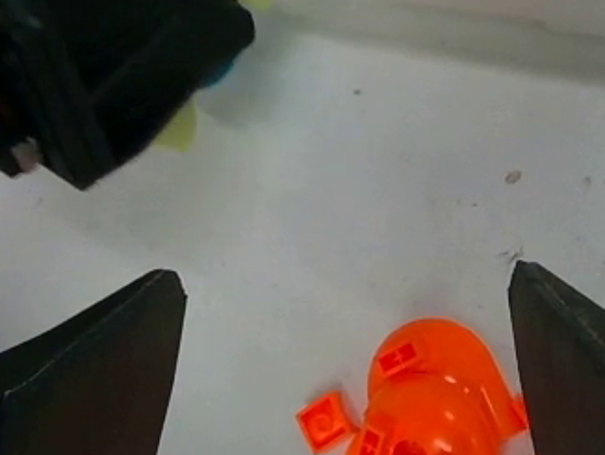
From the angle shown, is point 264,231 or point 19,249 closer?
point 264,231

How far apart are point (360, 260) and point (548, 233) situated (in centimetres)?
6.8

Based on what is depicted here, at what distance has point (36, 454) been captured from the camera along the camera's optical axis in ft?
0.30

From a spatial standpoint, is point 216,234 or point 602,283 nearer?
point 602,283

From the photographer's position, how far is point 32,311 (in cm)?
33.9

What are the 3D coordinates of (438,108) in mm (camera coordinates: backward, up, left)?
(-261, 43, -49)

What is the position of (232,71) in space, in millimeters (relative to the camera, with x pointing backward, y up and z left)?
(-308, 65, 29)

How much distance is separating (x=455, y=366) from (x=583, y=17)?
4.66 inches

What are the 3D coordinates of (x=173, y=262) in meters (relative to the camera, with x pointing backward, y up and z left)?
(-0.306, -0.014, 0.052)

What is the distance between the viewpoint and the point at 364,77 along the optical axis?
0.909ft

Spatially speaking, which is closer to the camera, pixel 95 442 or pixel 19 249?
pixel 95 442

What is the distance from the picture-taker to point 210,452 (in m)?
0.28

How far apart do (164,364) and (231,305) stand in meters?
0.15

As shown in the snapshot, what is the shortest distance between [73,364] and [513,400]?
0.17m

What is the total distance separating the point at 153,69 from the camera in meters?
0.22

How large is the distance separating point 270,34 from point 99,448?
0.22 metres

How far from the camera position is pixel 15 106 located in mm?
193

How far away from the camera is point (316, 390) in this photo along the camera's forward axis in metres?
0.27

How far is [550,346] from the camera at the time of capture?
11.6cm

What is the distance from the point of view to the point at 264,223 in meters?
0.29

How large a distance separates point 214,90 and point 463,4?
0.11 m

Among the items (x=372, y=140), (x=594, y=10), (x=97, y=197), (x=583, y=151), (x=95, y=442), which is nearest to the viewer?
(x=95, y=442)

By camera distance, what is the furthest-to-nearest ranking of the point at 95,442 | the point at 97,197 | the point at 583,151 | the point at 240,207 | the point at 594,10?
the point at 97,197 → the point at 240,207 → the point at 583,151 → the point at 594,10 → the point at 95,442
